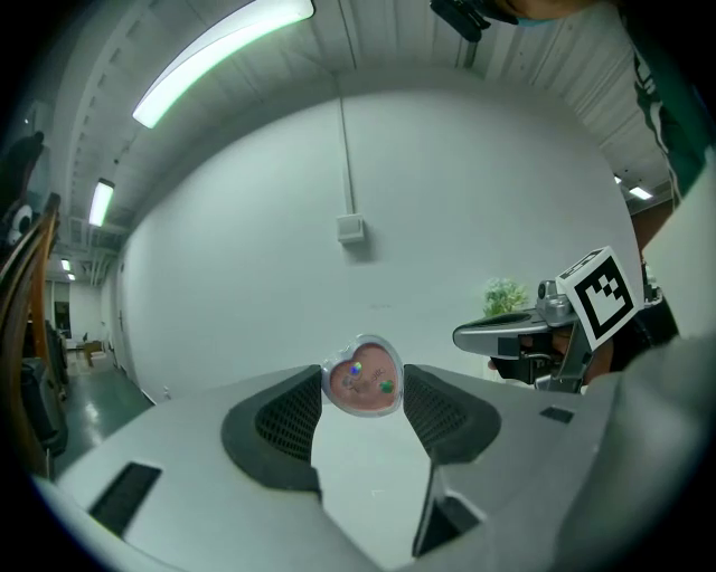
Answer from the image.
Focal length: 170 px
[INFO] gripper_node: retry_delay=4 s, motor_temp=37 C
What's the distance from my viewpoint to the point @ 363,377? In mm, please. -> 98 mm
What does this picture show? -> A fisheye view from a gripper whose dark jaws hold a small pink item with a clear rim, in a room with a large pale wall and long ceiling lights.
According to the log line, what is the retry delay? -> The retry delay is 4 s.
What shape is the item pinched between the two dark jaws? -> It is heart-shaped.
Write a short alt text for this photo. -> Wide-angle gripper view of a small clear-rimmed object held in front of a white wall, with another gripper device on the right.
